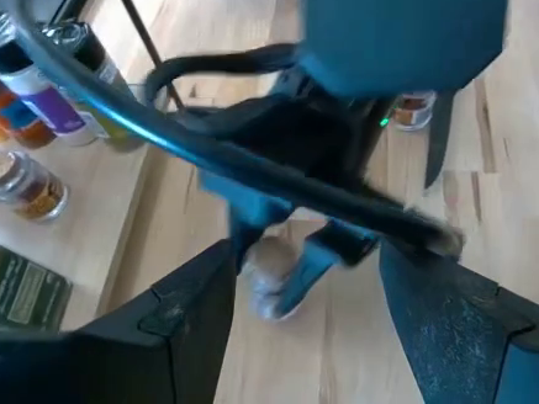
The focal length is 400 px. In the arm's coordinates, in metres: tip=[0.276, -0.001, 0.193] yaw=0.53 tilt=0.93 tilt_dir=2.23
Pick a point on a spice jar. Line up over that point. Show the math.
Spice jar: at (16, 180)
Where the gripper would land: (331, 367)
Gap right in the image ≈ -0.211 m
Gap up in the image ≈ 0.113 m
Image right, in the arm's axes = (cos(yaw), sin(yaw)) = (cos(0.53), sin(0.53)) = (0.863, 0.506)
Image up, in the arm's axes = (-sin(yaw), cos(yaw)) = (-0.506, 0.863)
Move = gap right × image right + gap up × image up = -0.211 × (0.863, 0.506) + 0.113 × (-0.506, 0.863) = (-0.239, -0.009) m
New position = tip + move = (0.276, -0.001) + (-0.239, -0.009) = (0.037, -0.010) m
Distance to move = √((-0.239)² + (-0.009)²) = 0.239 m
Lined up before moving (within 0.02 m)? 0.239 ≥ 0.02, so no
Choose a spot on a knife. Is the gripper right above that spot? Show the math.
Knife: at (442, 110)
Where the gripper would land: (331, 367)
Gap right in the image ≈ 0.116 m
Gap up in the image ≈ 0.208 m
Image right, in the arm's axes = (cos(yaw), sin(yaw)) = (cos(0.53), sin(0.53)) = (0.863, 0.506)
Image up, in the arm's axes = (-sin(yaw), cos(yaw)) = (-0.506, 0.863)
Move = gap right × image right + gap up × image up = 0.116 × (0.863, 0.506) + 0.208 × (-0.506, 0.863) = (-0.005, 0.238) m
New position = tip + move = (0.276, -0.001) + (-0.005, 0.238) = (0.271, 0.237) m
Distance to move = √((-0.005)² + 0.238²) = 0.238 m
Lined up (within 0.02 m)? 0.238 ≥ 0.02, so no
